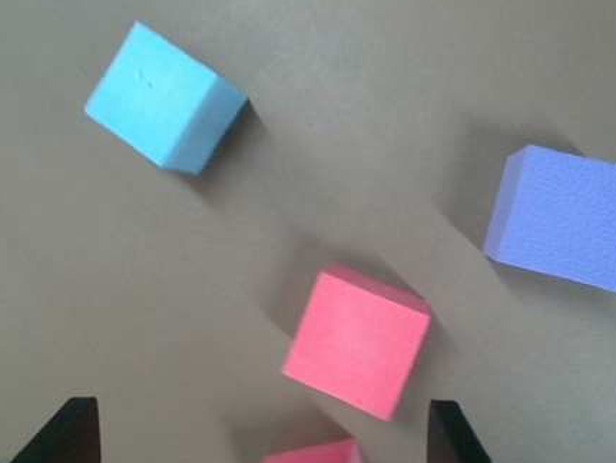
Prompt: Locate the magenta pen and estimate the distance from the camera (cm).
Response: No magenta pen in this image

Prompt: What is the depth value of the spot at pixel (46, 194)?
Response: Around 38.8 centimetres

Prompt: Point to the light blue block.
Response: (165, 98)

